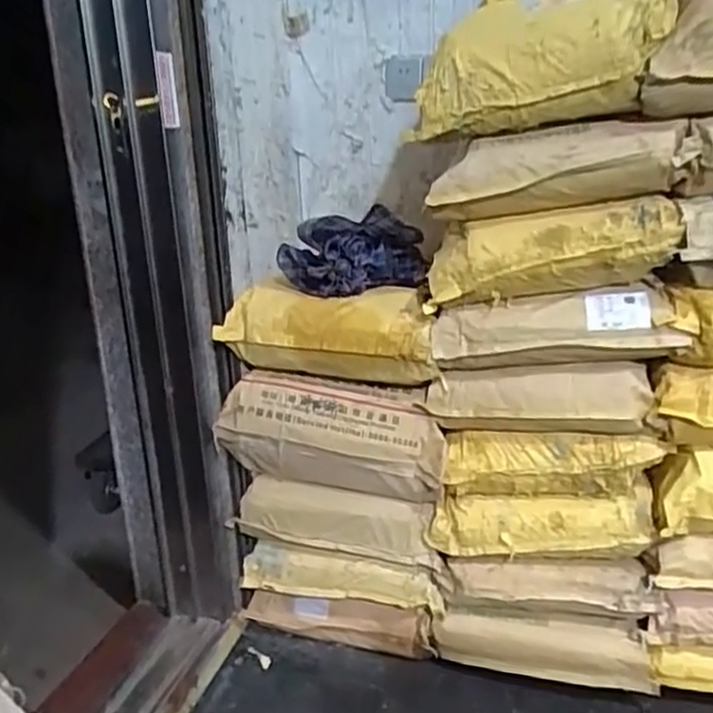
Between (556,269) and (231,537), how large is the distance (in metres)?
0.845

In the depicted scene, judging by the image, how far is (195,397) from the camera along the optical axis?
1.432m

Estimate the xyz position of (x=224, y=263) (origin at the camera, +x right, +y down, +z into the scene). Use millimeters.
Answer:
(-254, -179, 1361)

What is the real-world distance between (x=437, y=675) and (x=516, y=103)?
1.081m

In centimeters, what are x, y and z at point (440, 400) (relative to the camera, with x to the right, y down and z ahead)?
(15.6, 8.2, 132.1)

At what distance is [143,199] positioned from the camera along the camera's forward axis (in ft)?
4.311

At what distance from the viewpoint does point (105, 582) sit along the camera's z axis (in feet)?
6.115

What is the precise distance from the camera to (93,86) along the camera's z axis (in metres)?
1.254

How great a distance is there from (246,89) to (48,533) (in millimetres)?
1490

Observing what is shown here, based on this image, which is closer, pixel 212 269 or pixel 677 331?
pixel 677 331

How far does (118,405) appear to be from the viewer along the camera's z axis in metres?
1.494

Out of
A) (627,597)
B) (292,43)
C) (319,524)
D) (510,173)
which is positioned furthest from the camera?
(292,43)

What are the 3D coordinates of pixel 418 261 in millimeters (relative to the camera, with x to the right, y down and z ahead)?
(124, -191, 1419)

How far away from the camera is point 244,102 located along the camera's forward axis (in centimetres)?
149.5

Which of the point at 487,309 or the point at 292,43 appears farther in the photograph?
the point at 292,43

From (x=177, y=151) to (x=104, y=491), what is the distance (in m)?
1.252

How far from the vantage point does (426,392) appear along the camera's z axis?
52.11 inches

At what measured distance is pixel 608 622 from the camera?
4.319 ft

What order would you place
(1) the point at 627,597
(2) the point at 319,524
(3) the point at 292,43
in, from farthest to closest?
(3) the point at 292,43 → (2) the point at 319,524 → (1) the point at 627,597

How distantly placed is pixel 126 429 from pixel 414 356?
0.660 metres

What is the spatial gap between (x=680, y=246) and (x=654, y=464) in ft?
1.279

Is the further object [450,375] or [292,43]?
[292,43]

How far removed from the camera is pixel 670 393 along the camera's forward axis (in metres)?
1.204
